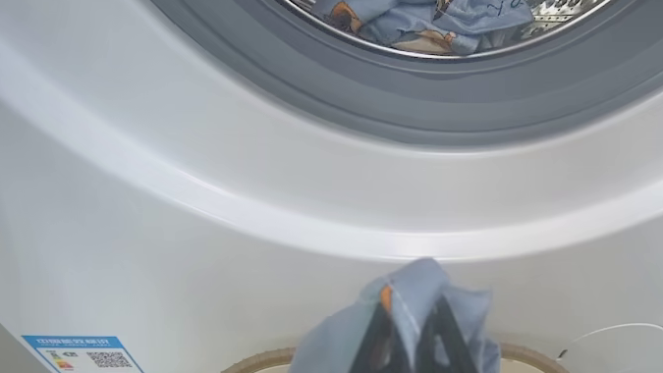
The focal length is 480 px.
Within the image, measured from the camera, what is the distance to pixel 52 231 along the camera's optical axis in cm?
27.3

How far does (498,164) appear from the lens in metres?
0.260

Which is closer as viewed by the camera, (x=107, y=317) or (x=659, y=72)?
(x=659, y=72)

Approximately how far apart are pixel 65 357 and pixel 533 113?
13.49 inches

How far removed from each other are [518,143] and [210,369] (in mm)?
269

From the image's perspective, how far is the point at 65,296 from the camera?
0.306 metres

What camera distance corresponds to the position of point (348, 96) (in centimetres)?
25.1

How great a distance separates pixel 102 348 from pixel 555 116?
1.058 ft

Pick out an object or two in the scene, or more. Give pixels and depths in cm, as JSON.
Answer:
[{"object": "grey gasket", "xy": [426, 98], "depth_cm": 24.7}]

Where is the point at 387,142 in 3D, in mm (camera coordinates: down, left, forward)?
(-23, -31, 258)

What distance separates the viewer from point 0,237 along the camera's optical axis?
0.277 metres

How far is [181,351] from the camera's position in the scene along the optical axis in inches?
13.61

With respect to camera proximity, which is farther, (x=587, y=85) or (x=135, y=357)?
(x=135, y=357)

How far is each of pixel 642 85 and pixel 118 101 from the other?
0.261 m

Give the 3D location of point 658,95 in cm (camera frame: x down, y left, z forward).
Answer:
(-5.0, -17.3, 22.9)

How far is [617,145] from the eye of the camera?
0.247m

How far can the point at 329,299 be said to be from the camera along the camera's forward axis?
0.302m

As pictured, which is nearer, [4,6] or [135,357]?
[4,6]
